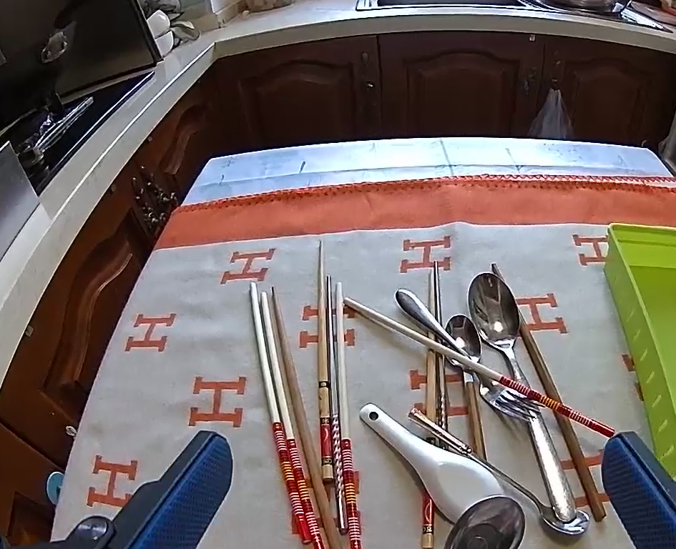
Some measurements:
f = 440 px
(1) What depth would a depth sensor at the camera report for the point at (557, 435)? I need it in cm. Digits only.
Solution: 26.0
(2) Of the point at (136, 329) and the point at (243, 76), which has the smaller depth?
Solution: point at (136, 329)
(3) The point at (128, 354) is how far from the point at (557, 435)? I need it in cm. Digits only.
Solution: 36.6
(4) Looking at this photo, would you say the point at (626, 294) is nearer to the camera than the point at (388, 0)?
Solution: Yes.
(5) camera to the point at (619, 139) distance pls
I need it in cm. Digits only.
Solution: 90.9
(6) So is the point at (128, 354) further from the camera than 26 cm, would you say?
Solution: Yes.
